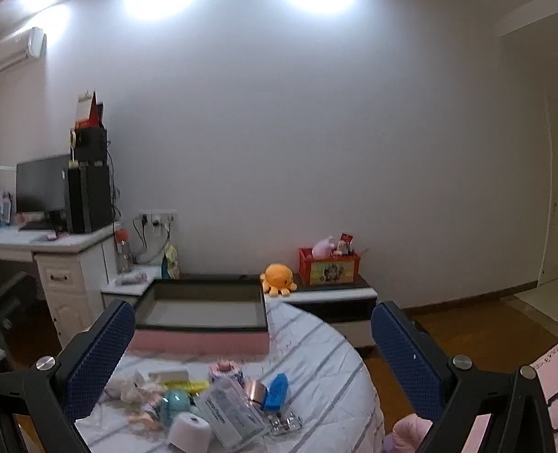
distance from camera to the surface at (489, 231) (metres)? 1.87
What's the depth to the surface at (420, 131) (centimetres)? 166
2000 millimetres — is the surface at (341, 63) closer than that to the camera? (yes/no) yes
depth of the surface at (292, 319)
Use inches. 24
